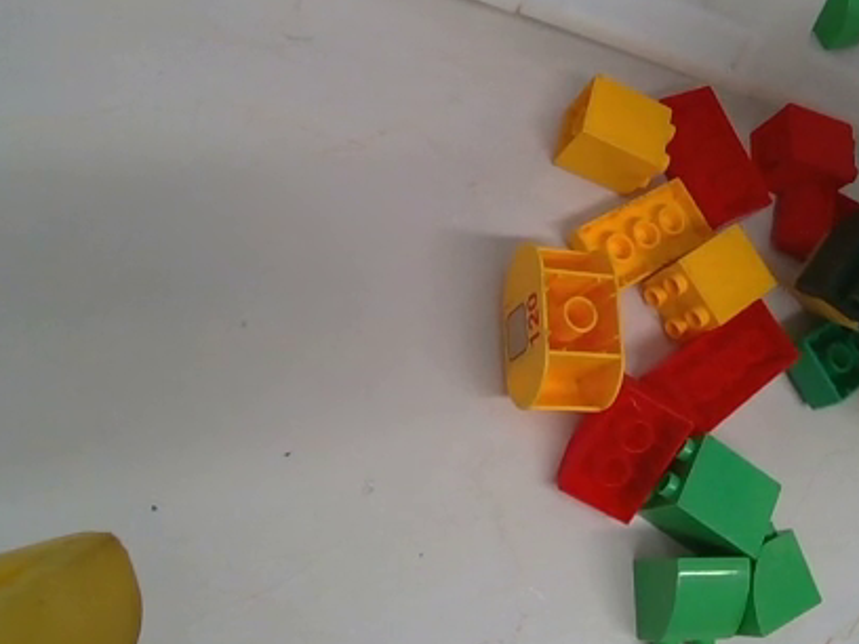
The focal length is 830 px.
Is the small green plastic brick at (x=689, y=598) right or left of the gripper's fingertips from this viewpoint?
Right
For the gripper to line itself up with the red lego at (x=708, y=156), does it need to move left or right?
Right
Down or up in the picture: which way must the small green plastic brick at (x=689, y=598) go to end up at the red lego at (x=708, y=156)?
Up
